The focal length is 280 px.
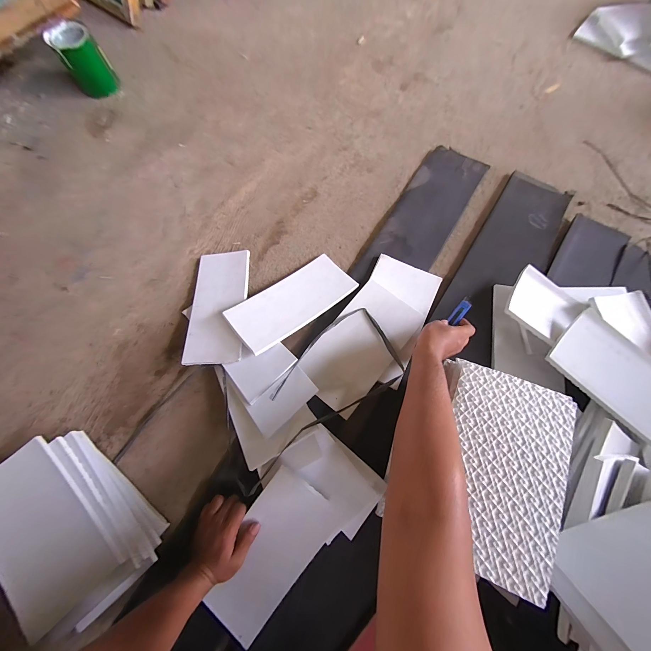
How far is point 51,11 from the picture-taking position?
2.194 ft

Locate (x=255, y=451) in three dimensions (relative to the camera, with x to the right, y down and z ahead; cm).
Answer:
(-12.6, 22.9, 50.3)

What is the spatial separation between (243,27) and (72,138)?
63.9cm

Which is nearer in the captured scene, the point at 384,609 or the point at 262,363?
the point at 384,609

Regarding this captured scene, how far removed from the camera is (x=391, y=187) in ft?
2.482

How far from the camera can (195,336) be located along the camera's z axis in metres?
0.587

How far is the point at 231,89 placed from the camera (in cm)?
85.2

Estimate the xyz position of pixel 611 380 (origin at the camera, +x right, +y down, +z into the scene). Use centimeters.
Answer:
(54.3, 10.5, 52.6)

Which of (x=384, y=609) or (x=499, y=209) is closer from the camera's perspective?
(x=384, y=609)

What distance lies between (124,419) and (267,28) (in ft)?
4.077

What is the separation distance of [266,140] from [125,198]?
16.56 inches

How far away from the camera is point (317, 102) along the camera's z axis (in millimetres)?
841

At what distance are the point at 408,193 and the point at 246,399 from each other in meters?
0.647

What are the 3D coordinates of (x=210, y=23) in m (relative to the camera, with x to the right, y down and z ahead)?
(-0.375, -0.984, 0.905)

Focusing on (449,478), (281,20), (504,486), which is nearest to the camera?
(449,478)

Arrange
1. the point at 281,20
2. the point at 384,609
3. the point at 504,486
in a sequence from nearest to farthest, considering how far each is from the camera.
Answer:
1. the point at 384,609
2. the point at 504,486
3. the point at 281,20

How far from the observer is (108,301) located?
66.0 cm

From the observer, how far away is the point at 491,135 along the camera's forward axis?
2.623 feet

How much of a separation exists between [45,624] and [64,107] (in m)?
1.199

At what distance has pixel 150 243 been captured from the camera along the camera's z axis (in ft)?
2.309

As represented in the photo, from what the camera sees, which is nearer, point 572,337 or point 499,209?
point 572,337

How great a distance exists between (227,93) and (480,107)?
77.7 cm

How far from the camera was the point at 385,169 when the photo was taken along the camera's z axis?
0.772 metres
